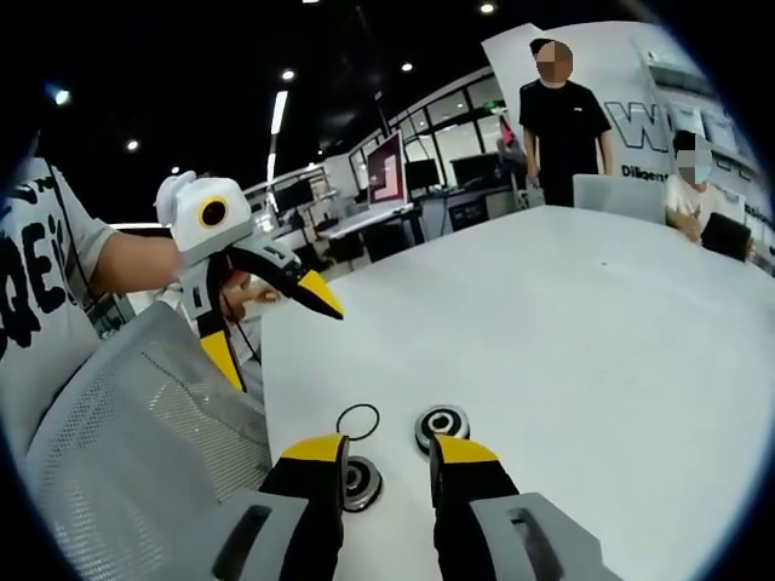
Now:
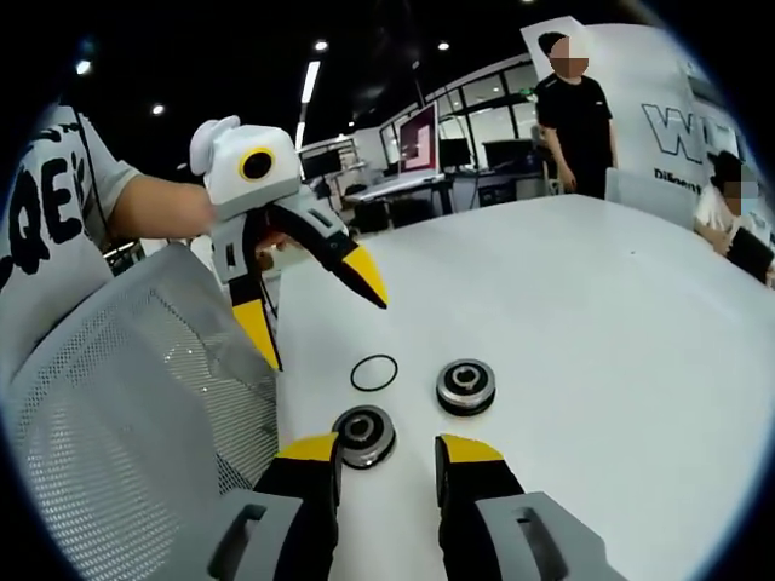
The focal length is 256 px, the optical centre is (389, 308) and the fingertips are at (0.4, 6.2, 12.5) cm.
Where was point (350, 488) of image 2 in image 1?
[347, 528]
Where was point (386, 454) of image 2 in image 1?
[376, 497]
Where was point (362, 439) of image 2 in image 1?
[352, 488]
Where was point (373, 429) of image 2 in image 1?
[361, 478]
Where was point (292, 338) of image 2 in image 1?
[276, 387]
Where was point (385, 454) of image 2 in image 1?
[375, 497]
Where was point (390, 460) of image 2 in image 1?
[380, 502]
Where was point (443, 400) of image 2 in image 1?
[422, 446]
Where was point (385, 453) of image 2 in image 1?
[375, 496]
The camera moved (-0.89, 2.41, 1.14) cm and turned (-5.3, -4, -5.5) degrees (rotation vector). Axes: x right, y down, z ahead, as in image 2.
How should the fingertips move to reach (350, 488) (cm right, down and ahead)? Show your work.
Match in image 1: (347, 528)
Lens distortion: too large to triangulate
Depth ~ 13.1 cm
Right of the camera ~ -2.5 cm
Down from the camera ~ 11.3 cm
Offset = (right, down, depth) - fingertips = (-2.5, 11.3, 13.1) - (0.4, 6.2, 12.5) = (-2.9, 5.1, 0.6) cm
Would closing now pinch that exact spot? no
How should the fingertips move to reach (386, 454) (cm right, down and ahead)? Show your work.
Match in image 1: (376, 497)
Lens distortion: too large to triangulate
Depth ~ 14.5 cm
Right of the camera ~ -0.2 cm
Down from the camera ~ 9.3 cm
Offset = (right, down, depth) - fingertips = (-0.2, 9.3, 14.5) - (0.4, 6.2, 12.5) = (-0.6, 3.1, 2.0) cm
Would closing now pinch that exact spot? no
